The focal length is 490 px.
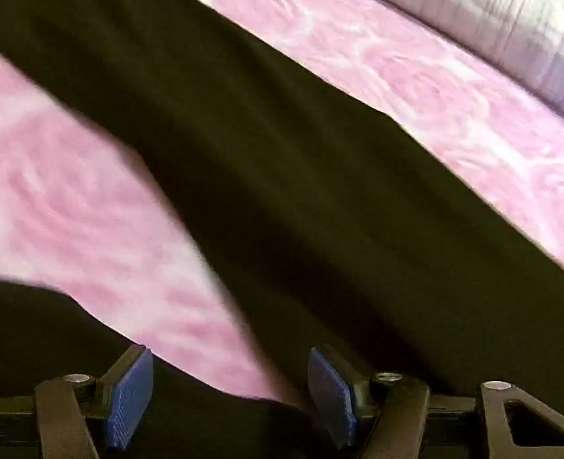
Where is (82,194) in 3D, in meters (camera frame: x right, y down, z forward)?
(-0.091, -0.017, 0.216)

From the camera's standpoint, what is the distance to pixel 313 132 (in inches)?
11.99

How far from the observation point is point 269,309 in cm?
20.6

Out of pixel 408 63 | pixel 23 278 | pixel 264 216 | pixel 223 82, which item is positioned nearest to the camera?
pixel 23 278

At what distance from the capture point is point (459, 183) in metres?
0.323

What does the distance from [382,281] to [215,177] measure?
93 millimetres

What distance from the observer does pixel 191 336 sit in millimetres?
186

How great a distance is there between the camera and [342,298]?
0.214 meters

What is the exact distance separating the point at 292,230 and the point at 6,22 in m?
0.258

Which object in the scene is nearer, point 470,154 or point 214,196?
point 214,196

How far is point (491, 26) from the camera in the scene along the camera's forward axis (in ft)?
1.767

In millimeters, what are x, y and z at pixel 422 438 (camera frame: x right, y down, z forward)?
(25, 35, 78)

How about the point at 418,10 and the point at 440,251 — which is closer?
the point at 440,251

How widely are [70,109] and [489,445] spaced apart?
25.6cm

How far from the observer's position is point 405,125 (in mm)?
374

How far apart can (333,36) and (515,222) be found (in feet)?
0.786

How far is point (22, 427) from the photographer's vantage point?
0.078 m

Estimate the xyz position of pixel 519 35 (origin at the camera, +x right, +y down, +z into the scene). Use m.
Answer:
(0.297, -0.234, 0.531)

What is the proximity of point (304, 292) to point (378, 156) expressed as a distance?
132 mm

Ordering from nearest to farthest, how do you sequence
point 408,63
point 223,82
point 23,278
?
point 23,278
point 223,82
point 408,63

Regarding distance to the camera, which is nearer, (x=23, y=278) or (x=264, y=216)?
(x=23, y=278)

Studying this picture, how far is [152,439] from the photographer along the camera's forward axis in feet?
0.455

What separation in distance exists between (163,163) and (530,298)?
0.713 ft
